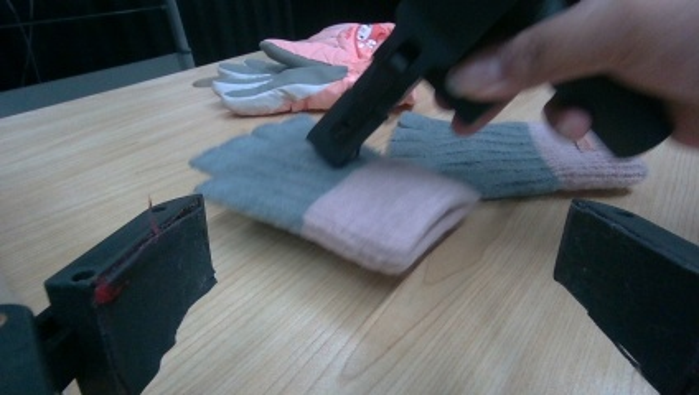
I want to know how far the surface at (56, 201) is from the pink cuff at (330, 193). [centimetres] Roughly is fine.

~20 centimeters

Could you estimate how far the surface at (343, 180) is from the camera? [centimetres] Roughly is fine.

18 centimeters or so.

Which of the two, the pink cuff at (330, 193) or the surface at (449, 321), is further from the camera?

I'd go with the pink cuff at (330, 193).

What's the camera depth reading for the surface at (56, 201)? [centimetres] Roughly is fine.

Around 24 centimeters.

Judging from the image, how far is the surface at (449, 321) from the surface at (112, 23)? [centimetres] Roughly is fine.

My estimate is 163 centimeters.

